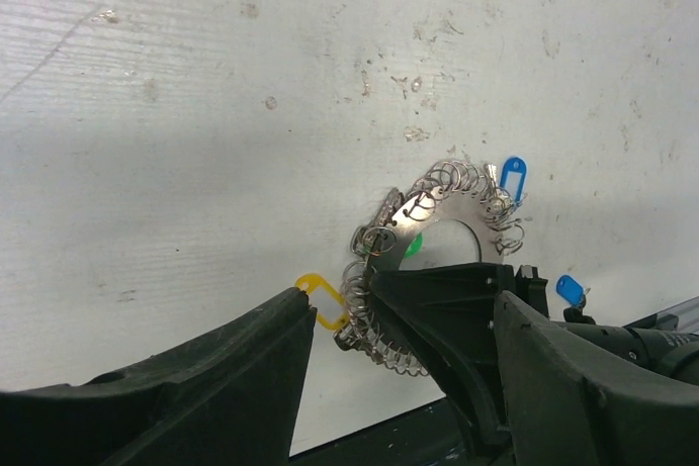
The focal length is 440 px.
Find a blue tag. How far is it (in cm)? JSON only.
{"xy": [568, 287], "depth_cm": 45.8}
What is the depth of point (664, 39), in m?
0.453
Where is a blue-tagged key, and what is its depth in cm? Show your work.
Location: (514, 171)
Opposite edges: (510, 195), (516, 157)
Span in the image = sqrt((516 - 510)**2 + (195 - 157)**2) = 38 px
Real span ~ 3.2 cm
Distance = focal length * real span / span in the image = 440 * 3.2 / 38 = 37.1 cm
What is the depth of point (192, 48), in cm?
21.4
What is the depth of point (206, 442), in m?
0.077
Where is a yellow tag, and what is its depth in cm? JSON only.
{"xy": [333, 317], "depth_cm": 30.1}
